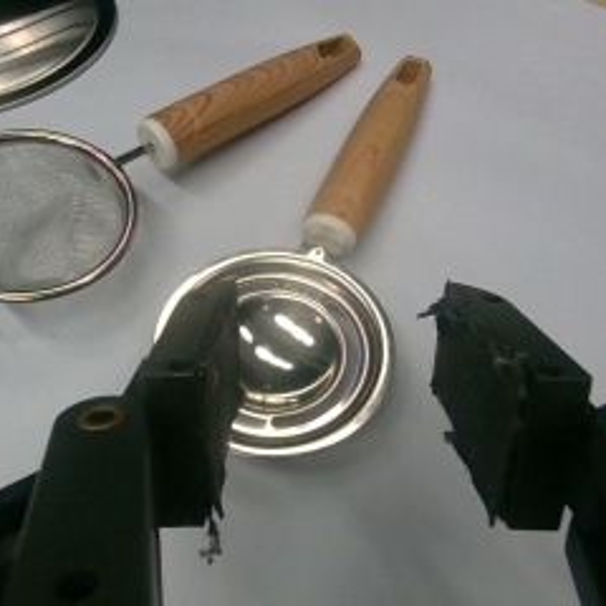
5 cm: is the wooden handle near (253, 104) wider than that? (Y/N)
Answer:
N
